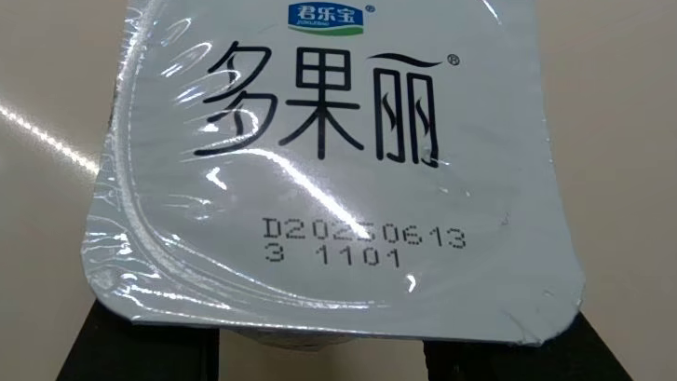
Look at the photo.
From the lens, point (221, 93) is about 8.9 cm away.
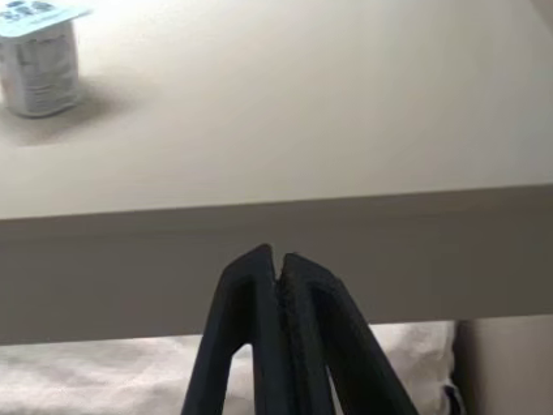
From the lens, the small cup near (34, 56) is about 50.7 cm away.
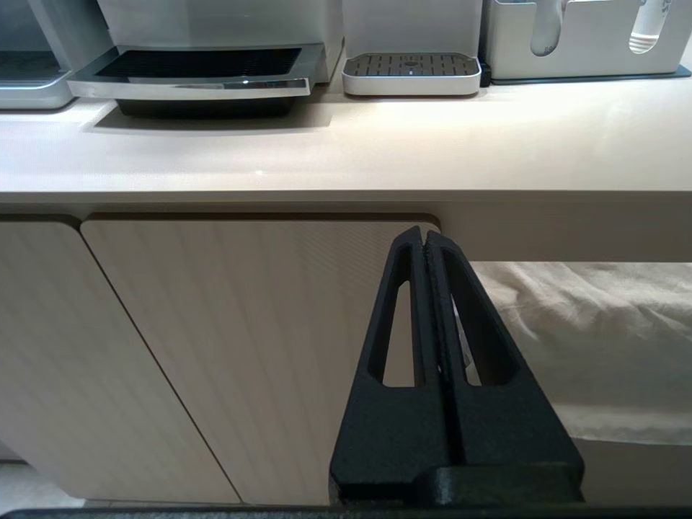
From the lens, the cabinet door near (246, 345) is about 66.8 cm away.
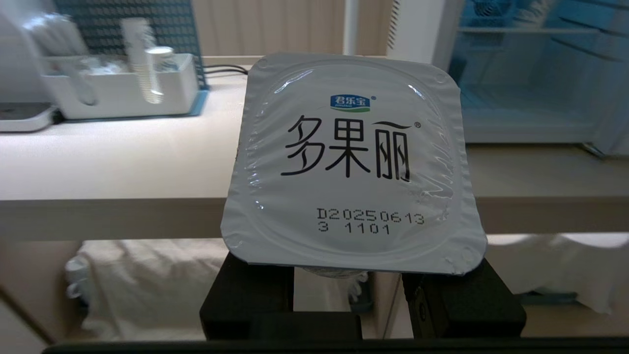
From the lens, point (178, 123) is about 71.3 cm away.
